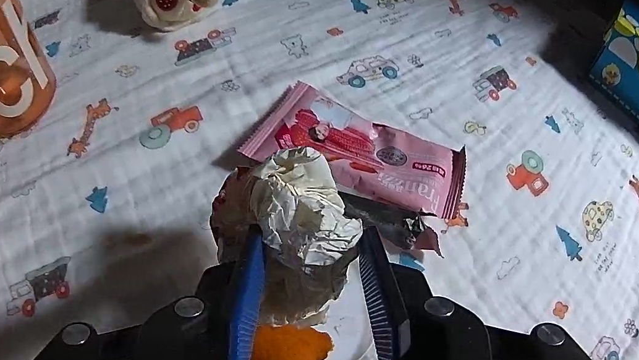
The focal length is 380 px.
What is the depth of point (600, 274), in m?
0.204
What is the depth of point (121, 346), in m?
0.070
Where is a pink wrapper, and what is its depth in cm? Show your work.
Pixel: (384, 162)
Edge pixels: (267, 117), (463, 181)
Apparent size = sqrt((463 - 267)^2 + (181 - 117)^2) = 206 px
Physical size: about 13.3 cm
Depth = focal length * physical size / apparent size = 380 * 13.3 / 206 = 24.5 cm
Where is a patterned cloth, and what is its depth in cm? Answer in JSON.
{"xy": [33, 238], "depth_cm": 18.9}
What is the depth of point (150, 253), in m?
0.197
